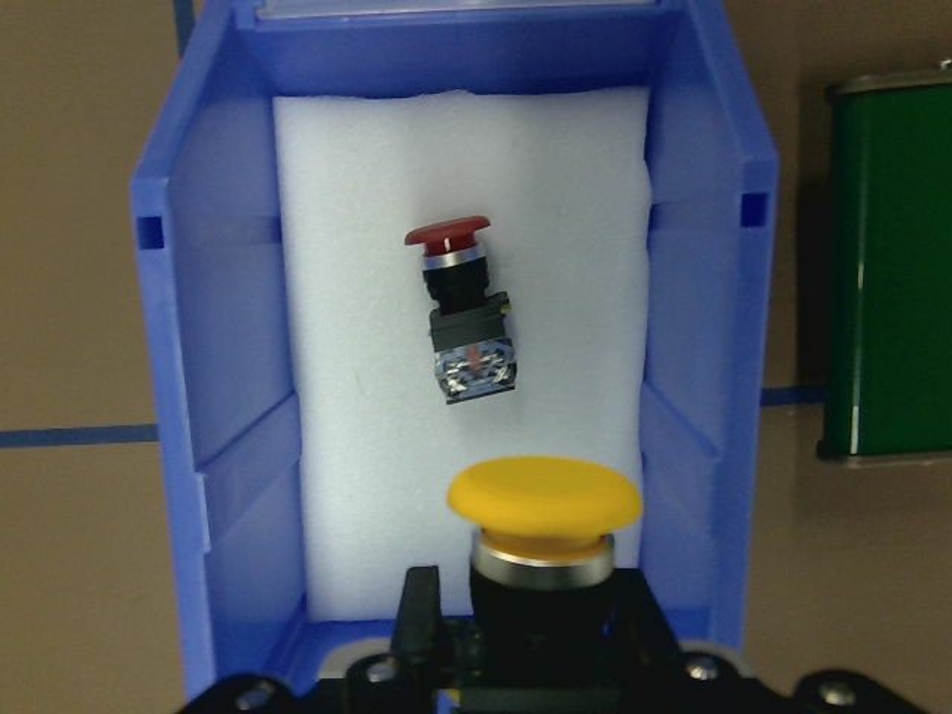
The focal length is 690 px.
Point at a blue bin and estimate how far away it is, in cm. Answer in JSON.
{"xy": [206, 211], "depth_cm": 24.8}
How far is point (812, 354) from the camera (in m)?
0.36
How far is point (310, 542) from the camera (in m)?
0.35
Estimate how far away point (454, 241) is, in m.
0.29
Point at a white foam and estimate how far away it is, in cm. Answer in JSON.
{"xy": [551, 164], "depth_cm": 31.7}
